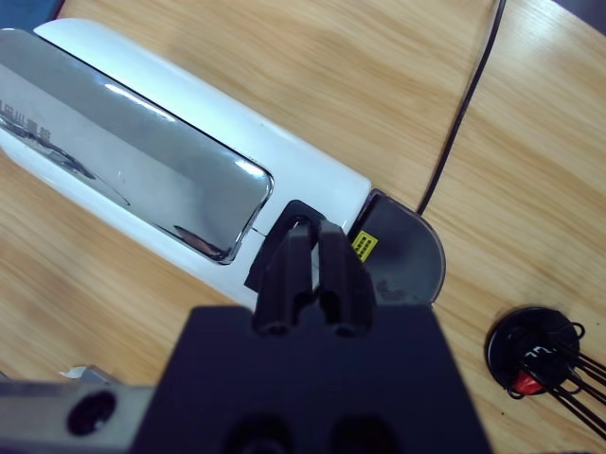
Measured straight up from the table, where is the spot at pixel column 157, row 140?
22.4 centimeters

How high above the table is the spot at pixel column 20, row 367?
0.0 centimeters

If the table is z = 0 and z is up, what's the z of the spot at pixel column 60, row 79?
22.5 centimeters

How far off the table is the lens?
35.1 centimeters

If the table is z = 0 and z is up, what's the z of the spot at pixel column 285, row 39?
0.0 centimeters

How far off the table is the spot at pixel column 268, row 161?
21.9 centimeters

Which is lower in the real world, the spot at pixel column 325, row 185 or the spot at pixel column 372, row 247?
the spot at pixel column 372, row 247

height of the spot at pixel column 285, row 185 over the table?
22.2 centimeters

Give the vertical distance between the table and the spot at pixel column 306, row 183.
22.0 centimeters

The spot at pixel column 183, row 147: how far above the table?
22.4 centimeters

